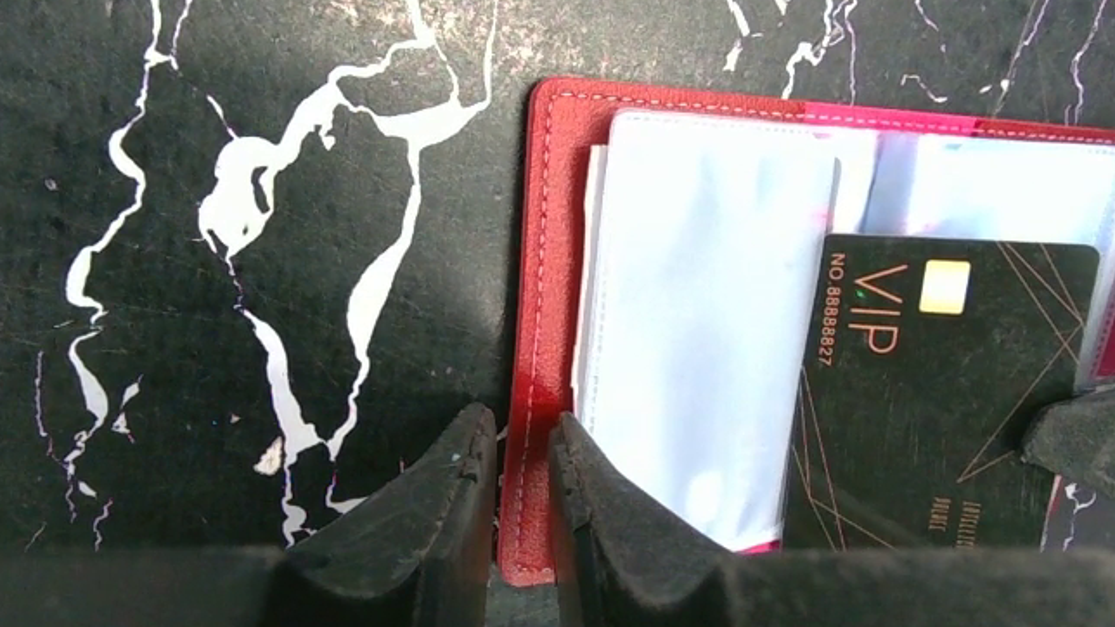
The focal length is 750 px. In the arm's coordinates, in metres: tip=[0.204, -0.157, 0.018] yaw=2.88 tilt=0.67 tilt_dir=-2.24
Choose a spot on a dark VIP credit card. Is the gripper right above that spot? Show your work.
Dark VIP credit card: pixel (949, 317)
Spot straight below the gripper: (515, 423)
Offset right in the image ~ 0.089 m
Offset up in the image ~ 0.021 m
Image right, in the arm's axes = (cos(yaw), sin(yaw)) = (cos(2.88), sin(2.88)) = (-0.966, 0.259)
Image up, in the arm's axes = (-sin(yaw), cos(yaw)) = (-0.259, -0.966)
Move = offset right * image right + offset up * image up = 0.089 * (-0.966, 0.259) + 0.021 * (-0.259, -0.966) = (-0.091, 0.003) m
Target = tip + move = (0.204, -0.157) + (-0.091, 0.003) = (0.113, -0.154) m
Length of the move = sqrt((-0.091)**2 + 0.003**2) = 0.091 m
Lined up (within 0.02 m)? 0.091 >= 0.02, so no
